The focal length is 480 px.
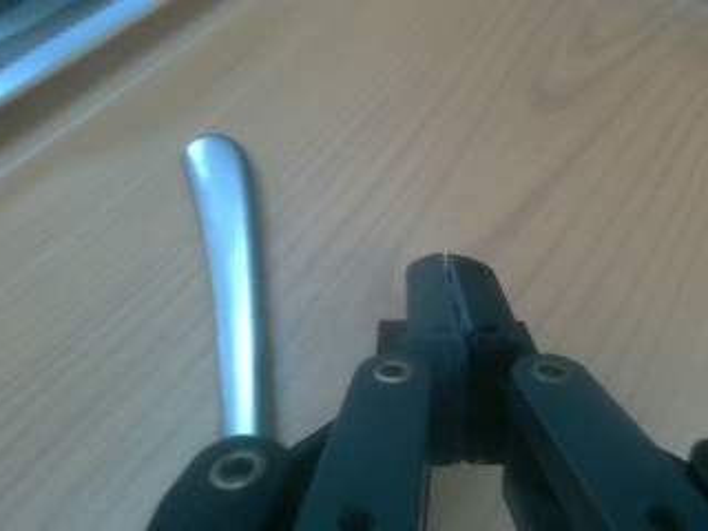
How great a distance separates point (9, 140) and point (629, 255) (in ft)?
0.624

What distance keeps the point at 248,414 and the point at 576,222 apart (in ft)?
0.369

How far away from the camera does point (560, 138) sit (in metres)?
0.163

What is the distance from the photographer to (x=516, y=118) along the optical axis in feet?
0.543

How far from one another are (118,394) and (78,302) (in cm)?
2.8

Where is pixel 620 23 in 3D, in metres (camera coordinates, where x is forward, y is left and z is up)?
(0.193, -0.113, 0.103)

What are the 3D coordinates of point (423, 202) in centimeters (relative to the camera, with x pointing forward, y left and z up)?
(14.9, -2.2, 2.0)

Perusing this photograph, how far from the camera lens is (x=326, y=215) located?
0.478ft

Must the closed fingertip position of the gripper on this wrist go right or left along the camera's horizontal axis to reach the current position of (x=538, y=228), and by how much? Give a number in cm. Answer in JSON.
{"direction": "right", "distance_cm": 3.8}

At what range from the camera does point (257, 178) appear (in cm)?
15.1

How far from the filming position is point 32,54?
173mm

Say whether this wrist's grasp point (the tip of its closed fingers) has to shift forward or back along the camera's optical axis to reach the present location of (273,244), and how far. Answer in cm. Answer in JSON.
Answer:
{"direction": "forward", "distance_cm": 2.9}

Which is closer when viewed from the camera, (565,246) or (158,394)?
(158,394)

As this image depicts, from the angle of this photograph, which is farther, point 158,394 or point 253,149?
point 253,149

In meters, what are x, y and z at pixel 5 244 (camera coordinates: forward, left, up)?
(0.138, 0.094, 0.006)

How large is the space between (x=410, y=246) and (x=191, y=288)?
0.062m

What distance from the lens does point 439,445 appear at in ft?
0.260

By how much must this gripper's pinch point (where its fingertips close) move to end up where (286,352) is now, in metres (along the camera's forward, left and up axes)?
(0.016, 0.038, -0.015)

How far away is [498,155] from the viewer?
6.22 inches

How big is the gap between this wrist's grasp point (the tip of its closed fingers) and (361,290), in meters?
0.030

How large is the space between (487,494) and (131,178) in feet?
0.434

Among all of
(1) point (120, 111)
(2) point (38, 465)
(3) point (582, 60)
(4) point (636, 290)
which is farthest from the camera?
(3) point (582, 60)

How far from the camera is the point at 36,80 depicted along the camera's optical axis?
0.164m

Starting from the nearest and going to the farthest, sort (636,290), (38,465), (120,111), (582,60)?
(38,465), (636,290), (120,111), (582,60)

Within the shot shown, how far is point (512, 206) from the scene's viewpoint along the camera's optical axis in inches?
5.89

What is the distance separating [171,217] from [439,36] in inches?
4.69

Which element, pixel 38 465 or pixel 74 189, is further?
pixel 74 189
